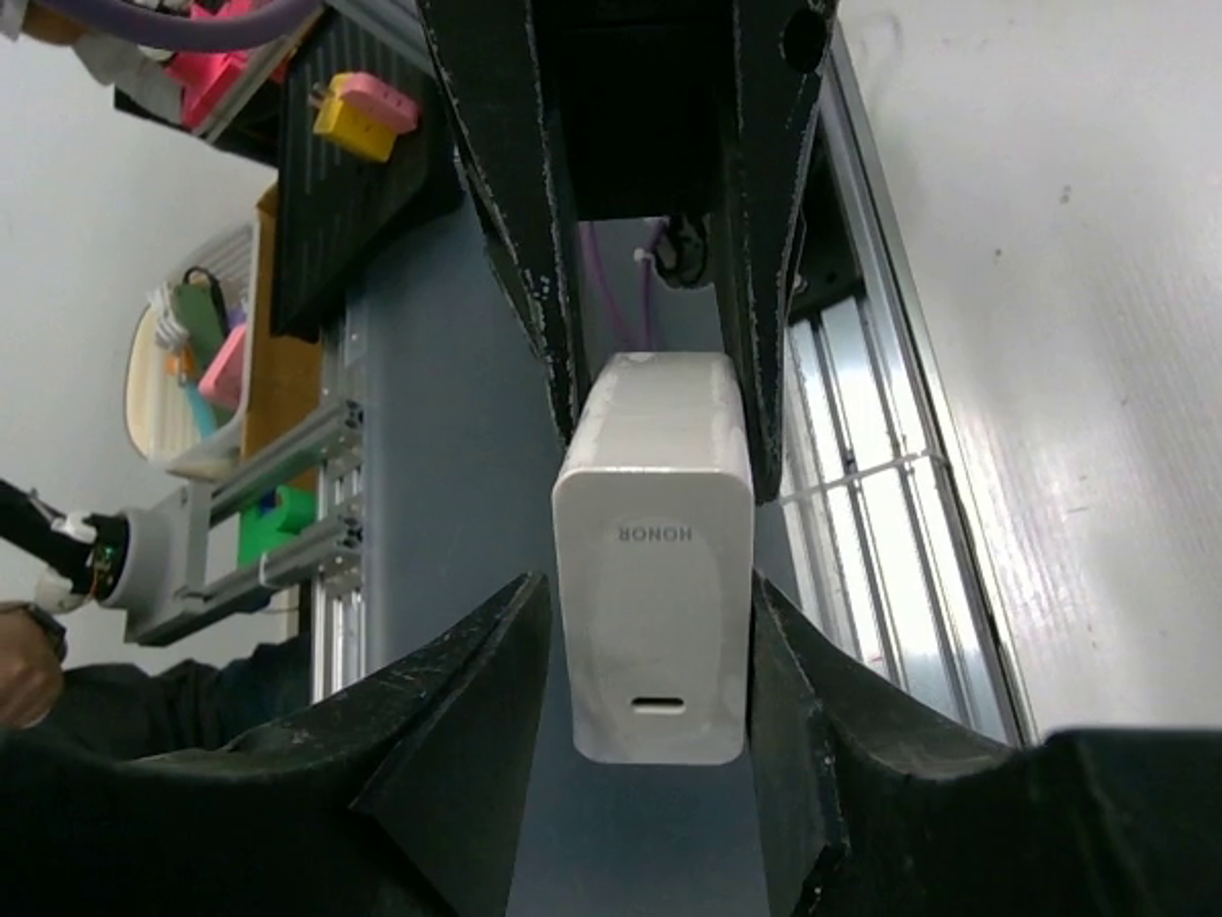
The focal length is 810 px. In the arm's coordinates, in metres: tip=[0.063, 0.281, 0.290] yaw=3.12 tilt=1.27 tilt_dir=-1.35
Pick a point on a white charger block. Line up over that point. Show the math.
White charger block: at (651, 500)
Where the gripper would land: (1049, 678)
Gap right in the picture ≈ 0.027 m (measured in the arm's xy plane; from this camera angle, the point appears left of the landing spot)
Gap up in the picture ≈ 0.006 m
Picture right, in the arm's axes = (cos(yaw), sin(yaw)) = (cos(3.12), sin(3.12)) = (-1.000, 0.022)
Picture up, in the arm's axes = (-sin(yaw), cos(yaw)) = (-0.022, -1.000)
Move = gap right × picture right + gap up × picture up = 0.027 × (-1.000, 0.022) + 0.006 × (-0.022, -1.000) = (-0.027, -0.005) m
Target = tip + move = (0.063, 0.281) + (-0.027, -0.005) = (0.036, 0.276) m
Distance to move = √((-0.027)² + (-0.005)²) = 0.027 m
Lined up before moving (within 0.02 m)? 0.027 ≥ 0.02, so no
